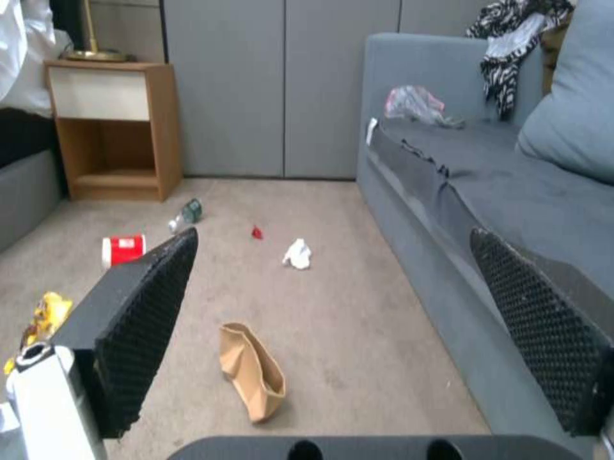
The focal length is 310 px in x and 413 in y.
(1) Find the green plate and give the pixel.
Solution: no green plate visible
